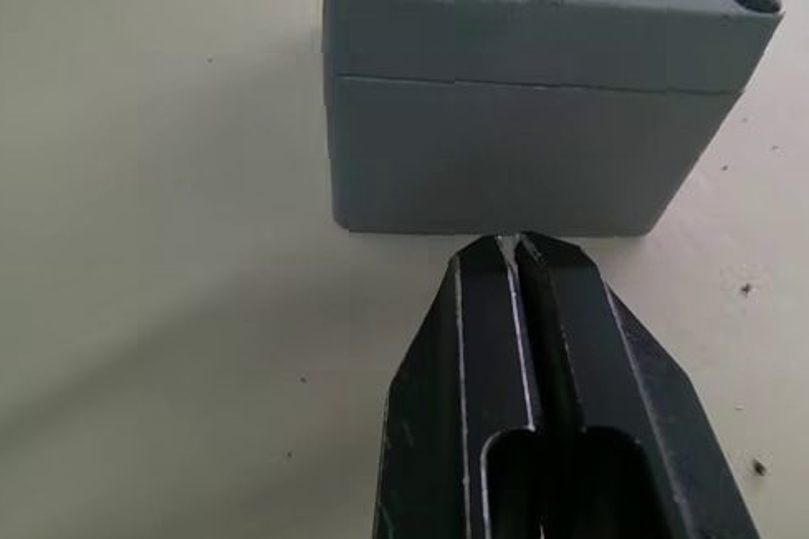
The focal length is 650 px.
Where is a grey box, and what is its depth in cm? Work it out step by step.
Position in the image: (551, 15)
Endpoints: (325, 38), (770, 38)
Size in pixels = 770 − 325 = 445 px
Actual size ≈ 6.5 cm
Distance = focal length × actual size / size in pixels = 650 × 6.5 / 445 = 9.5 cm
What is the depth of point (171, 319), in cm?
11.0
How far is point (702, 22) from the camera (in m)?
0.093
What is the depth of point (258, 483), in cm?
9.5
